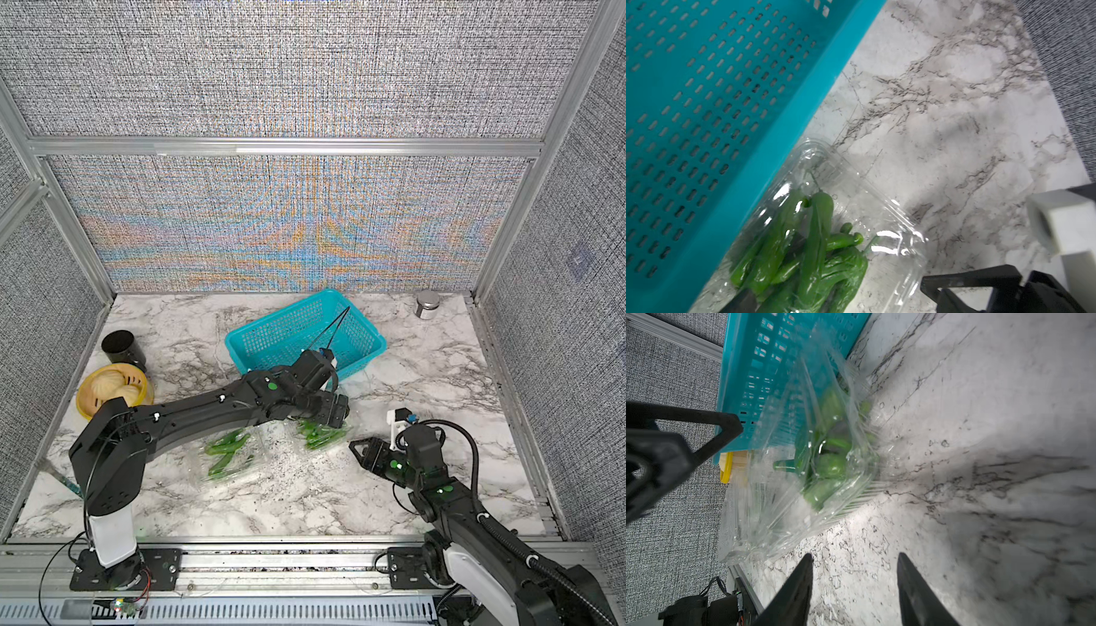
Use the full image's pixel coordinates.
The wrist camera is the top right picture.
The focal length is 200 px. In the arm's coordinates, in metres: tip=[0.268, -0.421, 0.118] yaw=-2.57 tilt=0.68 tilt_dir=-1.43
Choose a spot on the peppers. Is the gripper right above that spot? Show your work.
Peppers: at (813, 249)
Spot straight below the gripper: (818, 269)
Gap right in the image ≈ -0.003 m
Gap up in the image ≈ 0.012 m
Image right, in the arm's axes = (cos(yaw), sin(yaw)) = (cos(-2.57), sin(-2.57)) = (-0.841, -0.541)
Image up, in the arm's axes = (-sin(yaw), cos(yaw)) = (0.541, -0.841)
Move = gap right × image right + gap up × image up = -0.003 × (-0.841, -0.541) + 0.012 × (0.541, -0.841) = (0.009, -0.008) m
New position = tip + move = (0.268, -0.421) + (0.009, -0.008) = (0.277, -0.429) m
Length of the move = √(0.009² + (-0.008)²) = 0.012 m
Lined up (within 0.02 m)? 0.012 < 0.02, so yes
